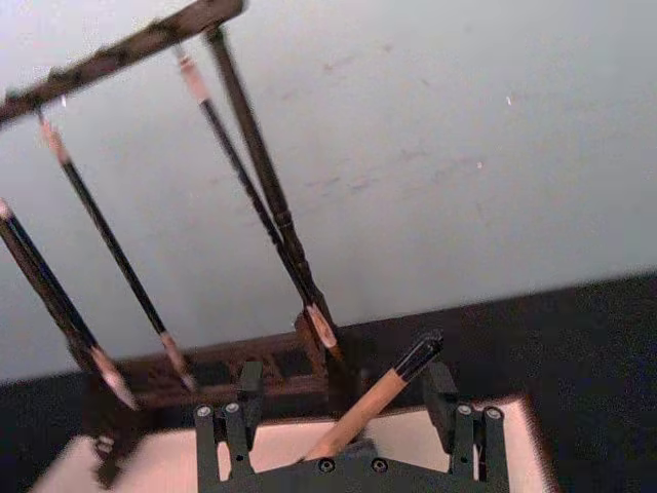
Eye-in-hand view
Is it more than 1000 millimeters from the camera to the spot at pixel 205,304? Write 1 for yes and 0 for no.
0
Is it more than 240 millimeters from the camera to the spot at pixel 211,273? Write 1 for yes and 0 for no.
1
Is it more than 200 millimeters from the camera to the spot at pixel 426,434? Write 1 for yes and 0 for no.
1
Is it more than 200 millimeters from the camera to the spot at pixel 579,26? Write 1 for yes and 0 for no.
1
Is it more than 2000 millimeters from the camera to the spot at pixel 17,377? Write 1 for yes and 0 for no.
0
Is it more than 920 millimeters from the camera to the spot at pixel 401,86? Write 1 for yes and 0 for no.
0
